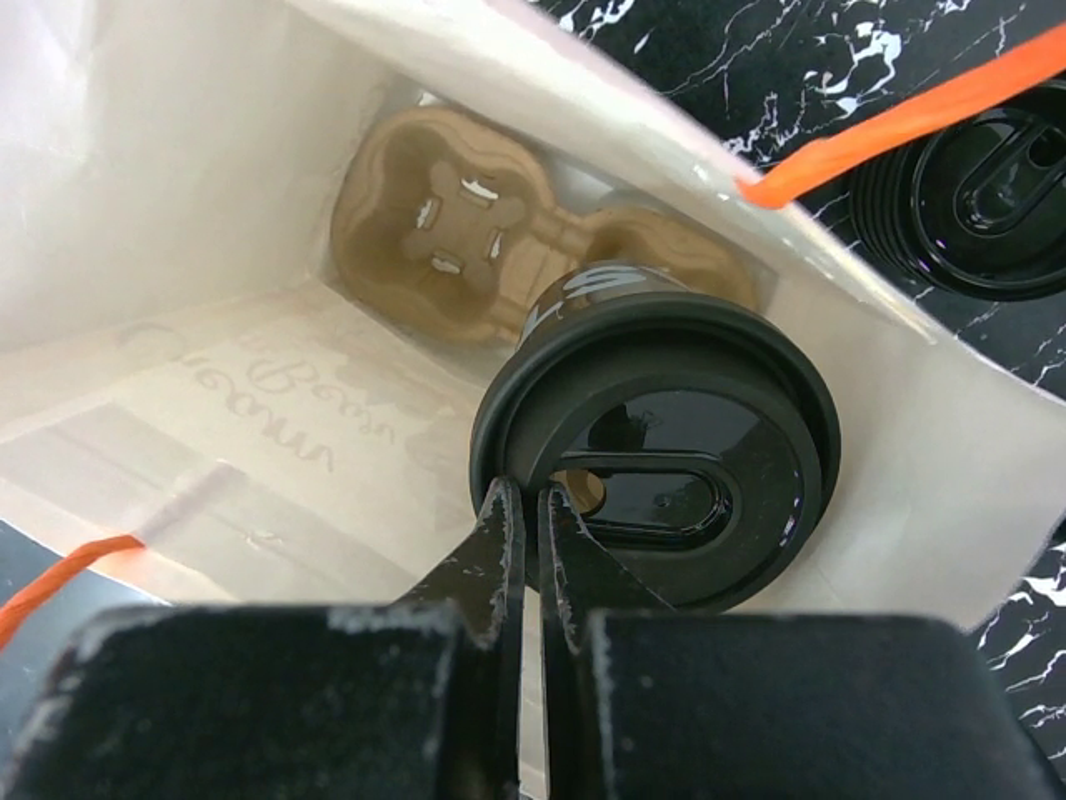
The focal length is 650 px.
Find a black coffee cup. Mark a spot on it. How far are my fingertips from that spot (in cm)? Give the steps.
Where the fingertips would meet: pixel (531, 492), depth ≈ 14.9 cm
Black coffee cup: pixel (687, 425), depth ≈ 13.9 cm
Forward = object depth - fingertip depth = 13.9 - 14.9 = -1.0 cm
Right of the fingertips ≈ 3.3 cm
Down from the fingertips ≈ -1.5 cm
Distance = sqrt(forward^2 + right^2 + down^2) = sqrt((-1.0)^2 + 3.3^2 + (-1.5)^2) = 3.8 cm
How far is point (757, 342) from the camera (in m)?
0.141
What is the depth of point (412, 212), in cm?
35.8
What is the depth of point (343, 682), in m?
0.031
